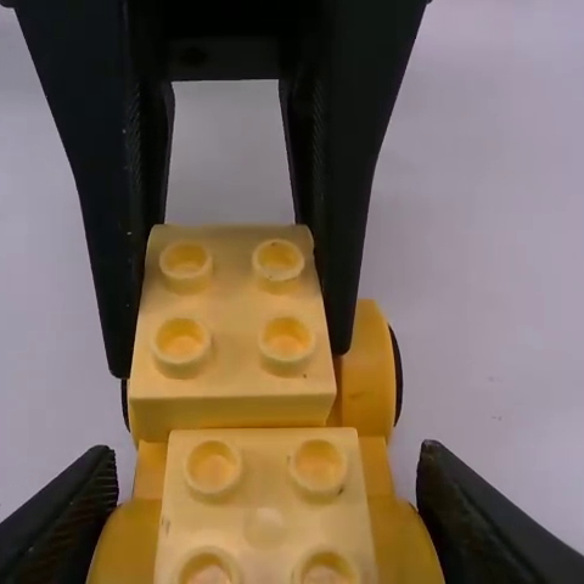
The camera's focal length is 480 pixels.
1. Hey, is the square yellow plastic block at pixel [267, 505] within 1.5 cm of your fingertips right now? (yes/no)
No.
